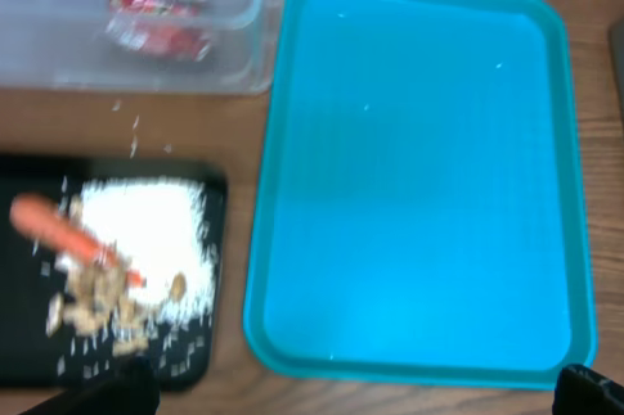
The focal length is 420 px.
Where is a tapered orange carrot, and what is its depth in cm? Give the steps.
Pixel: (37, 220)
Edges: (12, 206), (118, 258)
Apparent size = sqrt((118 - 12)**2 + (258 - 206)**2) = 118 px
Physical size ~ 9.5 cm
Depth = focal length * physical size / apparent size = 420 * 9.5 / 118 = 33.8 cm
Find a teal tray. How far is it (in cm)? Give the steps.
Pixel: (421, 270)
Edges: (259, 194), (582, 194)
Apparent size = 582 - 259 = 323 px
Physical size ~ 30.2 cm
Depth = focal length * physical size / apparent size = 420 * 30.2 / 323 = 39.3 cm
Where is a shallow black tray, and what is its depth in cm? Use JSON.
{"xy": [3, 353], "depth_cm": 32.8}
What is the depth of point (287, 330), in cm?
35.0
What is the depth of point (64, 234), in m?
0.335
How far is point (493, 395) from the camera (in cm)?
35.4
